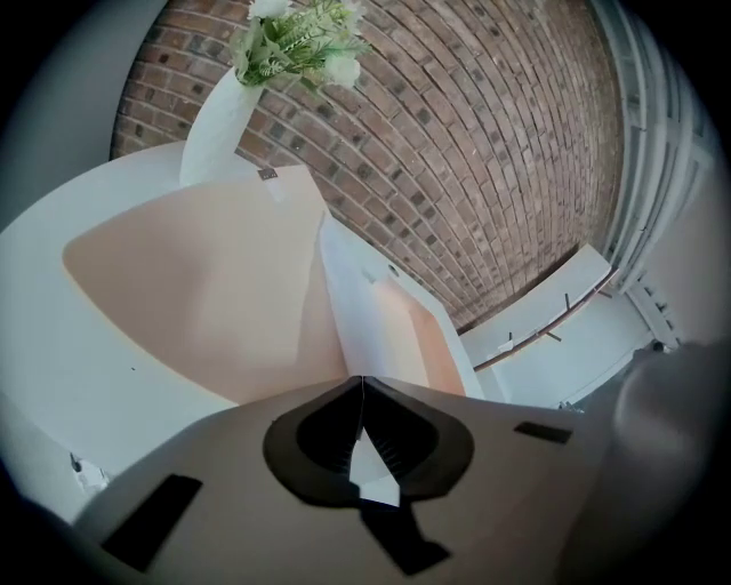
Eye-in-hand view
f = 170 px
the spot at pixel <367, 174> distance to camera - 17 in.
more distant: the spot at pixel <420, 363> or the spot at pixel <493, 162> - The spot at pixel <493, 162>.
est. distance the spot at pixel <420, 363> to the spot at pixel <472, 390> - 13 in.
range delta the spot at pixel <486, 309> minus the spot at pixel <342, 191> - 26 in.
viewer distance to the spot at pixel <472, 390> - 20 in.
the spot at pixel <367, 174> → the spot at pixel <486, 309> length - 49 in.
